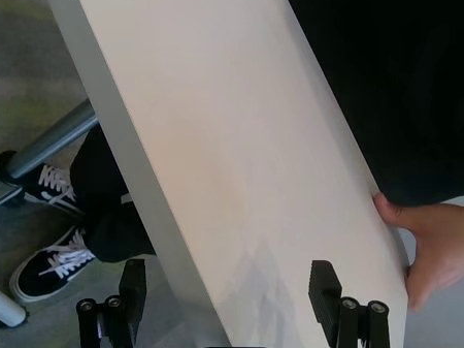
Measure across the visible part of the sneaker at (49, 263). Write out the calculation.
Physical size ≈ 10.2 cm
Endpoints: (40, 250), (64, 286)
Size in pixels = √((64 - 40)² + (286 - 250)²) = 43 px
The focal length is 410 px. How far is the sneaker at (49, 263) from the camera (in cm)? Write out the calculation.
Distance from the camera = focal length × physical size / size in pixels = 410 × 10.2 / 43 = 97.3 cm
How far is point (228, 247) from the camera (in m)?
0.17
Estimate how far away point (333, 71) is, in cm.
53.2
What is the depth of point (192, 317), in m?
0.15
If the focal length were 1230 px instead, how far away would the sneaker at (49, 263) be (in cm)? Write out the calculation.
Distance from the camera = focal length × physical size / size in pixels = 1230 × 10.2 / 43 = 291.8 cm
